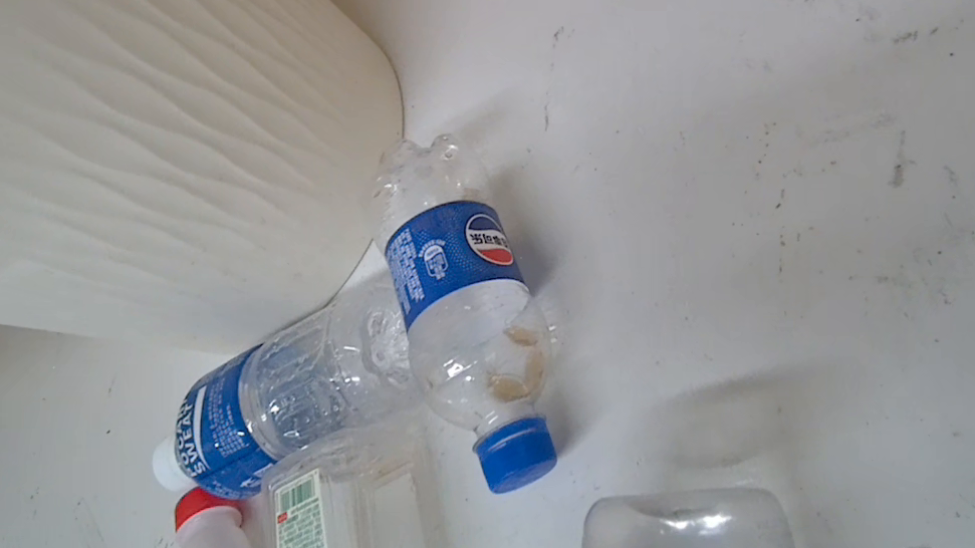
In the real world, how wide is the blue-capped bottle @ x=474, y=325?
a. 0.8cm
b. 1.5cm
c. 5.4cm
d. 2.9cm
c
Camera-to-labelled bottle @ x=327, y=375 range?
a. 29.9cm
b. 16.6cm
a
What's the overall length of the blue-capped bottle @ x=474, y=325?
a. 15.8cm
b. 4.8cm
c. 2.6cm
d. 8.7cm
a
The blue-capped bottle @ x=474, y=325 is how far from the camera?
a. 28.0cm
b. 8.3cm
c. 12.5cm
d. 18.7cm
a
